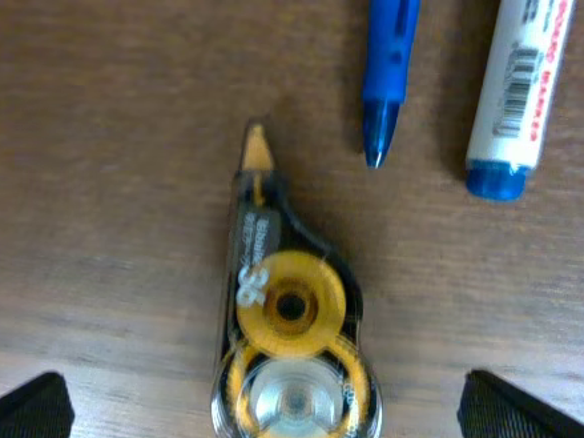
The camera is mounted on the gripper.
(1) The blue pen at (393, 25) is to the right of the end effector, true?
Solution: Yes.
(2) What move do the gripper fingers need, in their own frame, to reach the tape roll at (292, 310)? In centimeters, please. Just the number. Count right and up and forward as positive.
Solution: [+0.7, +0.5, +2.5]
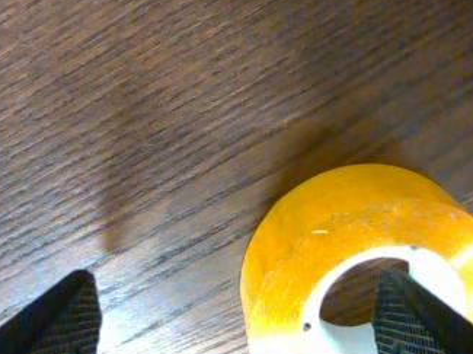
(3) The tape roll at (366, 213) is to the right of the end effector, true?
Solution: Yes.
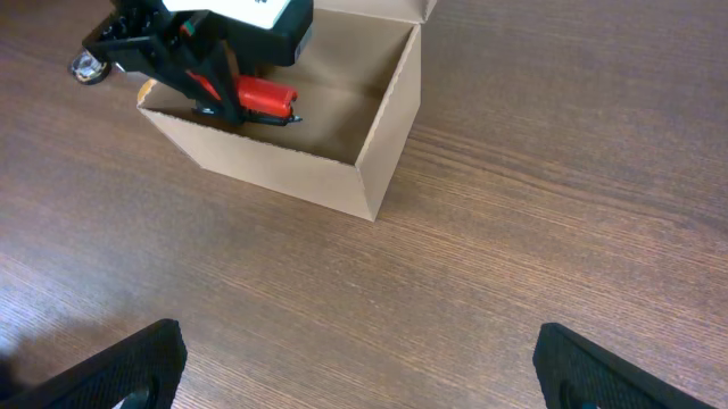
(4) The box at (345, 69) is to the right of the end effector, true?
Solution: No.
